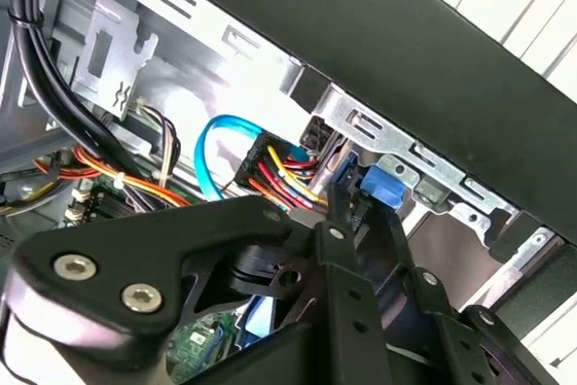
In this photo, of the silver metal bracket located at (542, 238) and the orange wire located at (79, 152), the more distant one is the orange wire.
